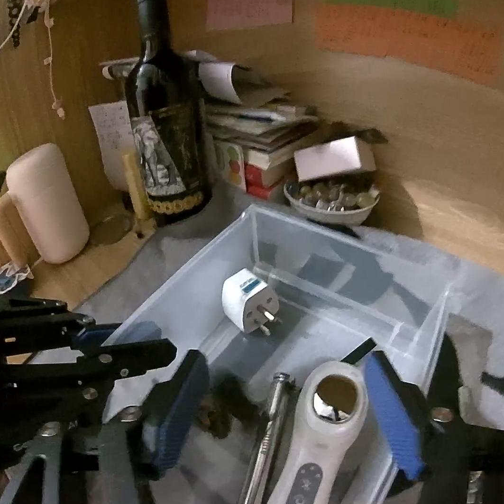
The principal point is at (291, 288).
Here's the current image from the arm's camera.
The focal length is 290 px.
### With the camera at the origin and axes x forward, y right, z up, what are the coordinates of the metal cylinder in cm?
(15.4, -1.2, -10.0)

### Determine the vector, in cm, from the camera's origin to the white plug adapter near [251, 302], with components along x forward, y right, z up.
(20.8, -2.4, -1.3)

